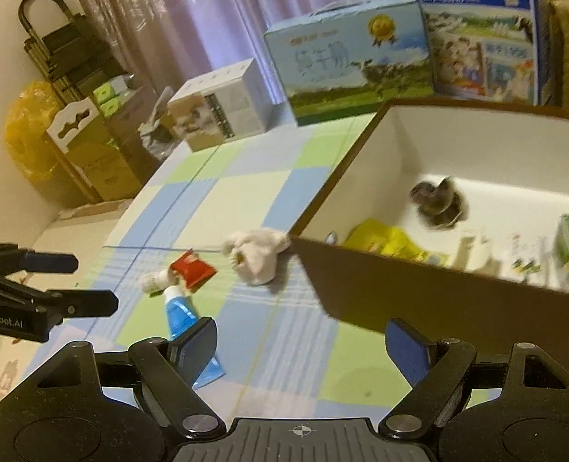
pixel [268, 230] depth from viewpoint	429 millimetres
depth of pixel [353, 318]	317 millimetres
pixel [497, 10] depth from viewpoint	389 millimetres
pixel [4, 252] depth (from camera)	223 millimetres
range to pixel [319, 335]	336 millimetres
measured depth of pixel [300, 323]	354 millimetres
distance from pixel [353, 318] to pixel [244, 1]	1552 millimetres
